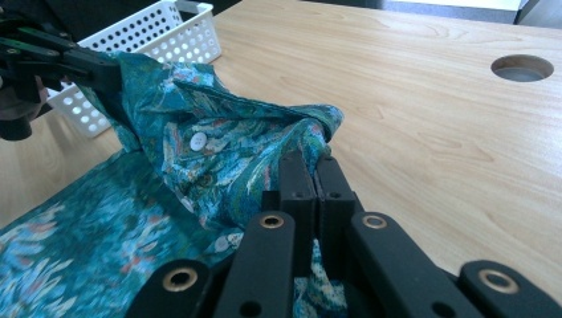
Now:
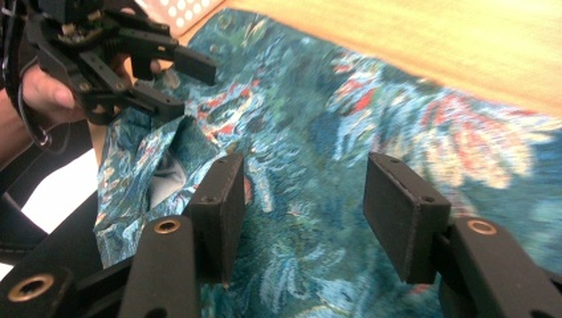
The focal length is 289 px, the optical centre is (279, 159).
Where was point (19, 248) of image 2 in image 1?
out of view
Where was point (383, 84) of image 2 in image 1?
hidden
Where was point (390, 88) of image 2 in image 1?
hidden
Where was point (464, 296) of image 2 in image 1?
on the gripper
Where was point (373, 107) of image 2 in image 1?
hidden
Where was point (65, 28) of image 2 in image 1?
out of view
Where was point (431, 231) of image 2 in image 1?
on the gripper
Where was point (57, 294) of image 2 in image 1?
on the gripper
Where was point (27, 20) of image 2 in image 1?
out of view
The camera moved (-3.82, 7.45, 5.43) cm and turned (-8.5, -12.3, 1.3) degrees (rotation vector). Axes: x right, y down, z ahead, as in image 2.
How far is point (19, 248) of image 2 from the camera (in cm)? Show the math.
In image 1: out of view, so can't triangulate
Depth ~ 46.8 cm
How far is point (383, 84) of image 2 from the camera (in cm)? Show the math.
In image 1: hidden, so can't triangulate
Depth ~ 17.0 cm
